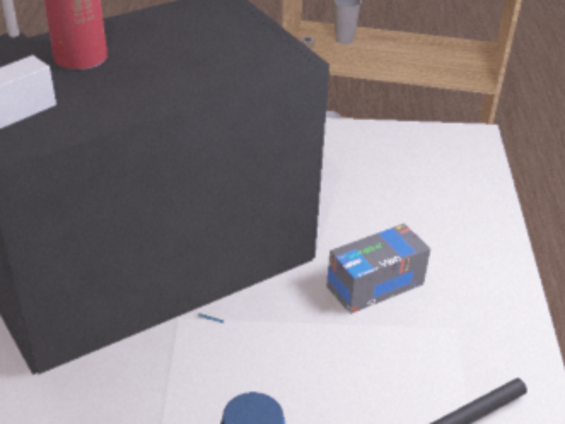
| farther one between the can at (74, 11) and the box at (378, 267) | The box. |
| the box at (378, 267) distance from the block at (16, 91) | 20.9 inches. |
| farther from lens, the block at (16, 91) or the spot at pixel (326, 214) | The spot at pixel (326, 214). |
